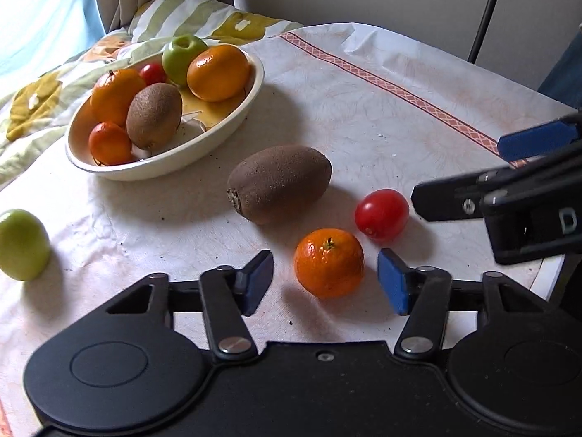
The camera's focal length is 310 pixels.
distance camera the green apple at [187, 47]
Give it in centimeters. approximately 26.9 cm
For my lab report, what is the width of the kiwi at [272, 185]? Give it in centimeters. approximately 4.4 cm
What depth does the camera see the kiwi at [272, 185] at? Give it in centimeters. approximately 17.3 cm
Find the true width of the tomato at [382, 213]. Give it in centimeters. approximately 3.0 cm
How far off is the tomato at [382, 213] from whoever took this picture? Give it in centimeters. approximately 17.4 cm
